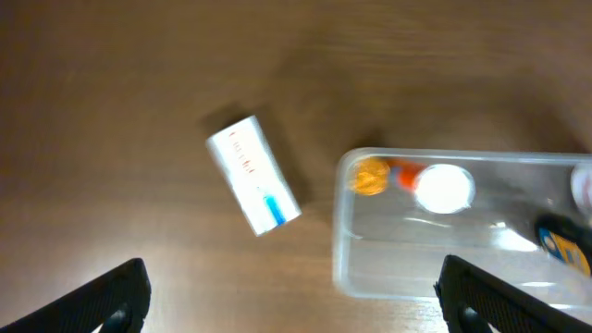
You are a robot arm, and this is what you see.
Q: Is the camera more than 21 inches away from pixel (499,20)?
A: no
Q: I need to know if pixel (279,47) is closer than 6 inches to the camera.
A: no
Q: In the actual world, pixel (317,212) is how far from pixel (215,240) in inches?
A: 5.0
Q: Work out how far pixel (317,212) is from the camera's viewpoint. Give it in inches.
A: 14.0
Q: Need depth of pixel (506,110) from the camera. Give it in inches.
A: 13.0
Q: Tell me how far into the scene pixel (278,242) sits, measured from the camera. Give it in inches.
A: 14.3
